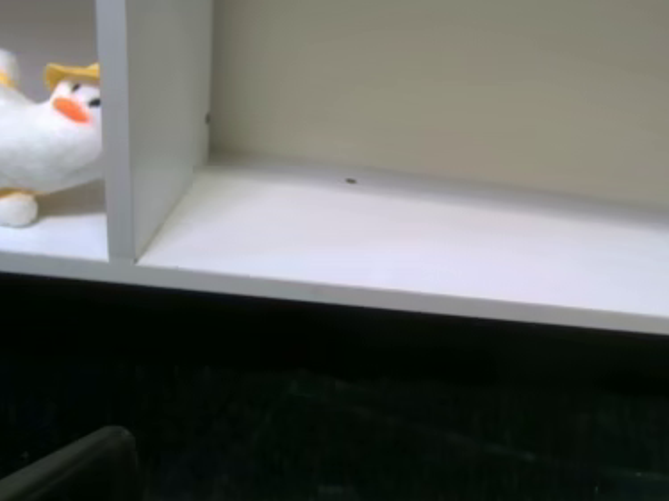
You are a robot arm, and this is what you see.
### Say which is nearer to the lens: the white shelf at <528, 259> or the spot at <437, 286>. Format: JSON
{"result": "spot at <437, 286>"}

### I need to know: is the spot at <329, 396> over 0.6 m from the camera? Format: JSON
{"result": false}

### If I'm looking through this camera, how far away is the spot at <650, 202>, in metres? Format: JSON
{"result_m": 0.489}

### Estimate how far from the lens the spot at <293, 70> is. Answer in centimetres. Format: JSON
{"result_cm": 46.1}

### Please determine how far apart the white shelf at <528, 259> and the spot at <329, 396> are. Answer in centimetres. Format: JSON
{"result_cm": 15.4}

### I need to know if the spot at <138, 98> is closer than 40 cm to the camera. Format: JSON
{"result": true}

